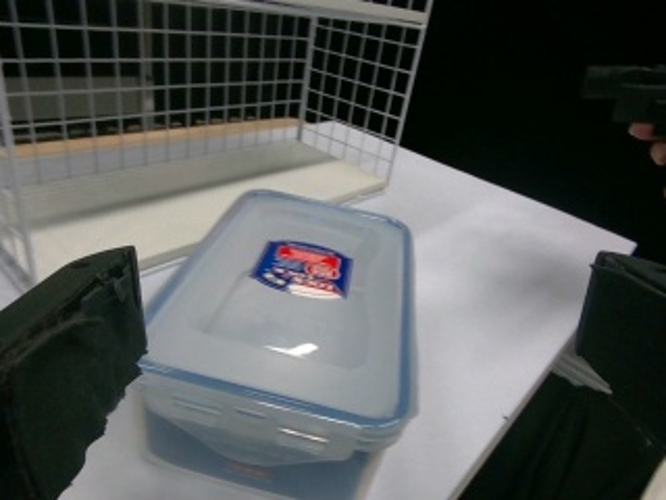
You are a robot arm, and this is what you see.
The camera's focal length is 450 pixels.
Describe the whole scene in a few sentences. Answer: A clear plastic food container with a blue-rimmed lid sits on a white table between two dark gripper fingers. Behind it is a white wire-grid rack with a pale base. The background is mostly black, with part of a hand and a dark object at the right edge.
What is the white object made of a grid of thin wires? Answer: It is a wire rack or shelf standing on the table.
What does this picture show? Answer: It shows a robot or hand-held gripper's view of a lidded plastic container on a white table in front of a wire rack.
Which is the far one, the box at pixel (286, 321) or the spot at pixel (184, 398)? Answer: The box at pixel (286, 321)
